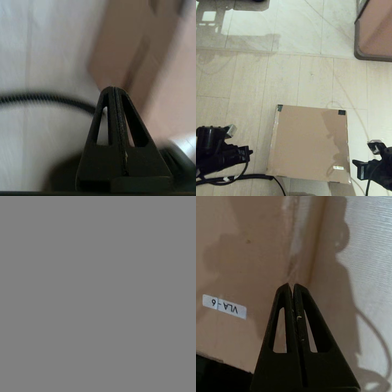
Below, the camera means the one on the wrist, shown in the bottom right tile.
Is it more than 38 centimeters from the camera to the label at [224, 307]? (yes/no)
No
Estimate the camera's range to the spot at pixel [222, 249]. Measure in cm. Tell me briefly.
The depth of the spot at pixel [222, 249] is 14.0 centimeters.
Of the spot at pixel [209, 241] and the spot at pixel [315, 273], which is a longer way from the camera? Use a full sentence.
From the camera's viewpoint, the farther of the spot at pixel [209, 241] and the spot at pixel [315, 273] is the spot at pixel [315, 273].
Can you tell how far the spot at pixel [380, 313] is from the camera, in cm? Use a full sentence.
The range from the camera to the spot at pixel [380, 313] is 31.9 centimeters.
Which one is farther, camera-wise: the spot at pixel [343, 297] or the spot at pixel [245, 252]? Use a full sentence.
Of the pair the spot at pixel [343, 297] and the spot at pixel [245, 252], the one farther out is the spot at pixel [343, 297].
Does the spot at pixel [244, 234] fall at a range of less than 30 centimeters from the camera? (yes/no)
Yes
